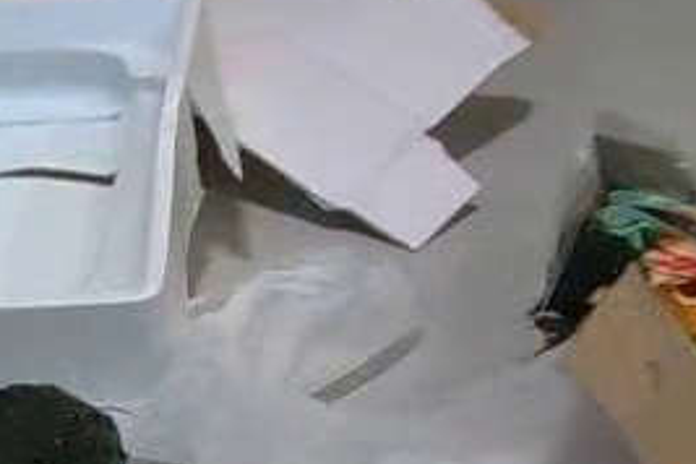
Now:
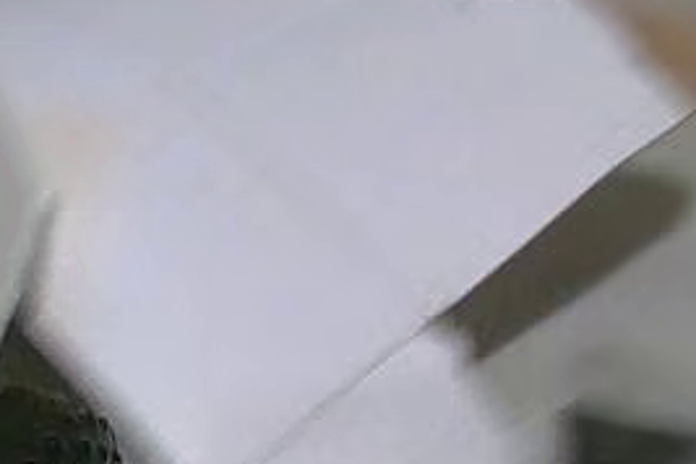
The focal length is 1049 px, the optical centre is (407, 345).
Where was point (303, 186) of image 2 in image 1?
[338, 76]
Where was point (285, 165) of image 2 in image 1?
[324, 67]
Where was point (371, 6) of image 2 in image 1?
out of view
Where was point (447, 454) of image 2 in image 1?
[446, 191]
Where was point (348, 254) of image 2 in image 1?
[372, 106]
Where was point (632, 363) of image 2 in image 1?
[527, 162]
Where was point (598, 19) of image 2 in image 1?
out of view
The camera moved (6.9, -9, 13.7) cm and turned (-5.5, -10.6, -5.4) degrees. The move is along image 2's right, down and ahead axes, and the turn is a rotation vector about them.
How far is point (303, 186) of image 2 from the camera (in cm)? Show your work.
Match in image 1: (338, 76)
Lens distortion: small
Corrected for the turn = (338, 76) rotated by (5.5, 10.6, 5.4) degrees = (565, -33)
Shift in x = 565 − 303 = 262 px
Pixels from centre = 565 − 407 = 158 px
Depth = (focal length × move right − pixels from centre × move ahead) ÷ shift = (1049 × 6.9 − 158 × 13.7) ÷ 262 = (7238.1 − 2164.6) ÷ 262 = 5073.5 ÷ 262 = 19.4 cm
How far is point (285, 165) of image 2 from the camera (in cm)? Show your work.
Match in image 1: (324, 67)
Lens distortion: small
Corrected for the turn = (324, 67) rotated by (5.5, 10.6, 5.4) degrees = (551, -43)
Shift in x = 551 − 285 = 266 px
Pixels from centre = 551 − 407 = 144 px
Depth = (focal length × move right − pixels from centre × move ahead) ÷ shift = (1049 × 6.9 − 144 × 13.7) ÷ 266 = (7238.1 − 1972.8) ÷ 266 = 5265.3 ÷ 266 = 19.8 cm
